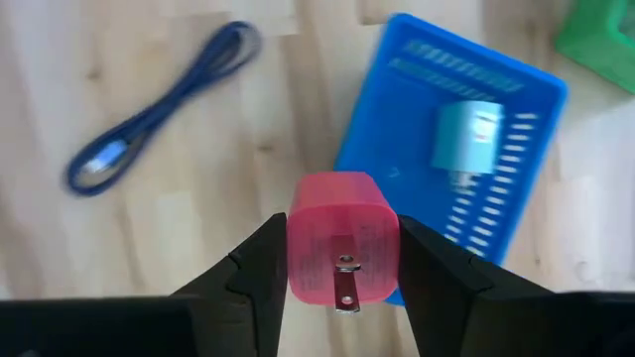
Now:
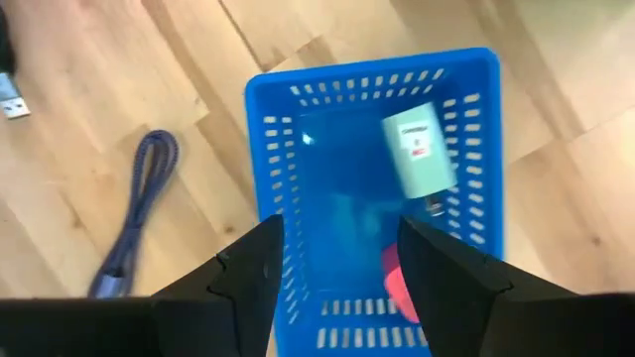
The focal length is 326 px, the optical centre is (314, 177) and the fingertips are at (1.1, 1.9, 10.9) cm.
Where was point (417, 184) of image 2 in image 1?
[466, 161]
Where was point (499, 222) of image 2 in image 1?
[518, 215]
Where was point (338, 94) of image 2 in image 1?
[431, 67]
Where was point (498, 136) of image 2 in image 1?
[543, 149]
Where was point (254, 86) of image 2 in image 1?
[402, 20]
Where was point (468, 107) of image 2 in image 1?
[519, 121]
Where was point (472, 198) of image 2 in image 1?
[494, 190]
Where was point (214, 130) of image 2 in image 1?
[298, 49]
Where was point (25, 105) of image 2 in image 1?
out of view
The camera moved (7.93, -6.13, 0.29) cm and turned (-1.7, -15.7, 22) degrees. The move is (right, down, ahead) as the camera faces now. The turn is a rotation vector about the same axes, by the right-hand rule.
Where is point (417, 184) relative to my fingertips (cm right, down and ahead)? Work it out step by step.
In image 1: (466, 161)
Lens distortion: small
Without the rotation = (466, 161) rotated by (1.7, 15.7, -22) degrees = (569, 62)
Disparity in x = 569 − 417 = 152 px
Pixels from centre = 569 − 314 = 255 px
Depth = (focal length × move right − pixels from centre × move ahead) ÷ disparity = (326 × 7.93 − 255 × 0.29) ÷ 152 = (2585.18 − 73.95) ÷ 152 = 2511.23 ÷ 152 = 16.5 cm
Right of the camera = (x − centre x) × depth ÷ focal length = (417 − 314) × 16.5 ÷ 326 = 5.2 cm
Down from the camera = (y − centre y) × depth ÷ focal length = (184 − 177) × 16.5 ÷ 326 = 0.4 cm
From the fingertips = (right, down, depth) − fingertips = (5.2, 0.4, 16.5) − (1.1, 1.9, 10.9) = (4.1, -1.5, 5.6) cm
Would closing now pinch that exact spot? no
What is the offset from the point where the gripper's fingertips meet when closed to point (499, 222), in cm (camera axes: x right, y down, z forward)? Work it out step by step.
In image 1: (518, 215)
Lens distortion: small
Without the rotation = (518, 215) rotated by (1.7, 15.7, -22) degrees = (668, 94)
Disparity in x = 668 − 499 = 169 px
Pixels from centre = 668 − 314 = 354 px
Depth = (focal length × move right − pixels from centre × move ahead) ÷ disparity = (326 × 7.93 − 354 × 0.29) ÷ 169 = (2585.18 − 102.66) ÷ 169 = 2482.52 ÷ 169 = 14.7 cm
Right of the camera = (x − centre x) × depth ÷ focal length = (499 − 314) × 14.7 ÷ 326 = 8.3 cm
Down from the camera = (y − centre y) × depth ÷ focal length = (222 − 177) × 14.7 ÷ 326 = 2.0 cm
From the fingertips = (right, down, depth) − fingertips = (8.3, 2.0, 14.7) − (1.1, 1.9, 10.9) = (7.2, 0.1, 3.8) cm
Would closing now pinch that exact spot? no
